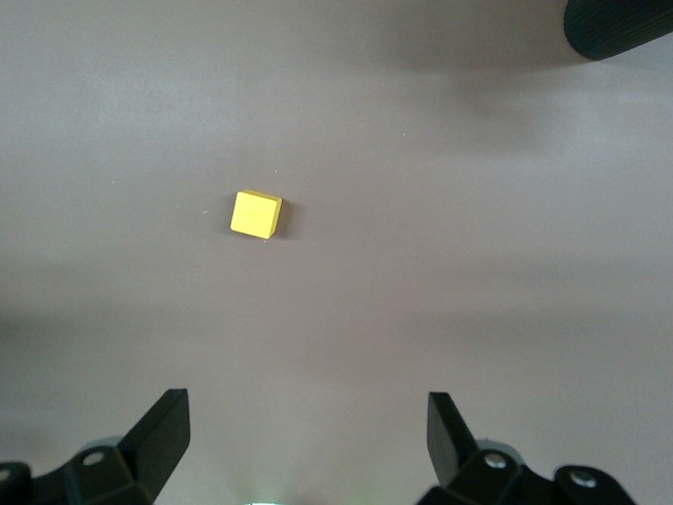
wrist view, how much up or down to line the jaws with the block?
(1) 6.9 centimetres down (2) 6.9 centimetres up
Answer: 2
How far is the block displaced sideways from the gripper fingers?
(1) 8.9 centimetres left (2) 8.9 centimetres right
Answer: 1
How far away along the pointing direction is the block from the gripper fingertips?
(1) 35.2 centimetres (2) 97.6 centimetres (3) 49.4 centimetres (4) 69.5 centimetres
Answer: 1
